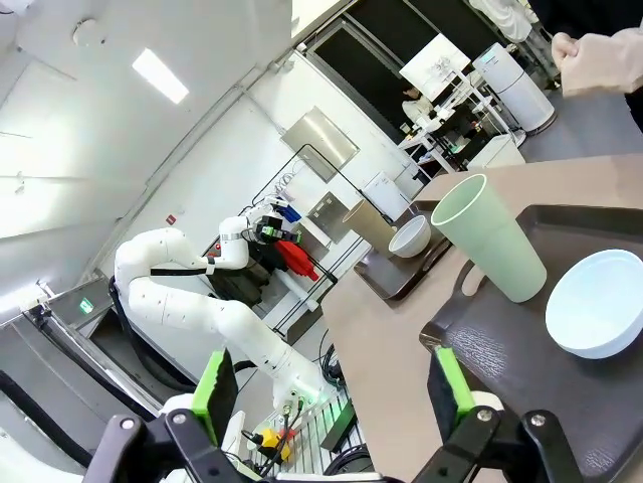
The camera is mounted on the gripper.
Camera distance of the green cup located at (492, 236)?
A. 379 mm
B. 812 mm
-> A
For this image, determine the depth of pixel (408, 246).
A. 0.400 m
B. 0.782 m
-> B
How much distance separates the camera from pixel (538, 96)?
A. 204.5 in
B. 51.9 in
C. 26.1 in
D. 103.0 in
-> D
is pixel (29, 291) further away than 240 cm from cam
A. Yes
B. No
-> A
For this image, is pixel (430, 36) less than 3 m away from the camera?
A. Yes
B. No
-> B
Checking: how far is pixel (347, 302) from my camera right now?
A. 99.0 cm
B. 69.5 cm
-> A
